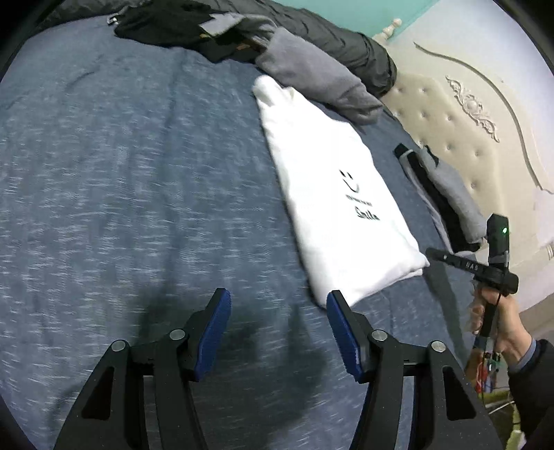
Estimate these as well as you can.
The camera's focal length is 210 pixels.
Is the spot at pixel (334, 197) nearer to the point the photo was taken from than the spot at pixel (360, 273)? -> Nope.
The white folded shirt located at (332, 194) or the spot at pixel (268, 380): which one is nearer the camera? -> It looks like the spot at pixel (268, 380) is nearer.
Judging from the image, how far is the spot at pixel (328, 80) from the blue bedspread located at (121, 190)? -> Close to 47.5 cm.
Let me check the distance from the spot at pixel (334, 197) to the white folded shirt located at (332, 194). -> 0.5 cm or so.
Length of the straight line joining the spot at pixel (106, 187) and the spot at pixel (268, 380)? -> I'd say 19.1 cm.
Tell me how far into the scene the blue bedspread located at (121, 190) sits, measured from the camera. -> Maybe 13.1 cm.
